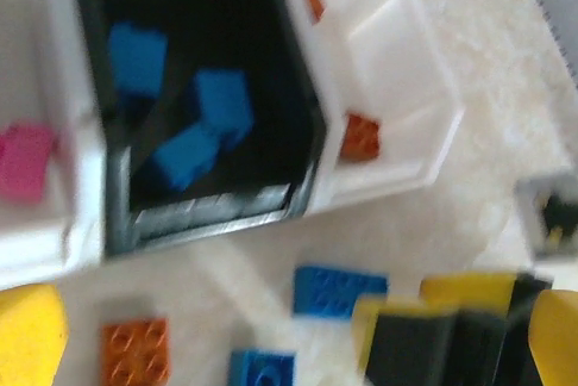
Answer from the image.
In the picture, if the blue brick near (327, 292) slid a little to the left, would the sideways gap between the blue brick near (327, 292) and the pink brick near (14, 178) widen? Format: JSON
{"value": "no"}

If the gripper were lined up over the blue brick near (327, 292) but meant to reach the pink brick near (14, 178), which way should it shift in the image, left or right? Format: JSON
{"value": "left"}

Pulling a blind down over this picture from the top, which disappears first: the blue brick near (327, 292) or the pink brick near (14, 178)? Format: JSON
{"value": "the pink brick"}

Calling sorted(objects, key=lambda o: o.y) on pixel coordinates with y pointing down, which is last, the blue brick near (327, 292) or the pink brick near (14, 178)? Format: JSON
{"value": "the blue brick"}

